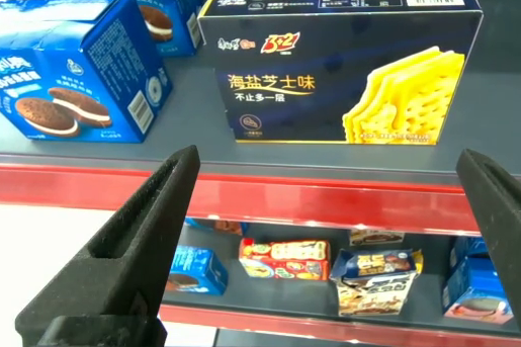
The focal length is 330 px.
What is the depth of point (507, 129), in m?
0.260
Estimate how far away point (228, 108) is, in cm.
23.9
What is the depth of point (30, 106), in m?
0.251
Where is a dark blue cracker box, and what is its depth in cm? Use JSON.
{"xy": [74, 80], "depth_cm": 22.7}
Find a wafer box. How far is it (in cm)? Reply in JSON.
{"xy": [339, 62], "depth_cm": 20.3}
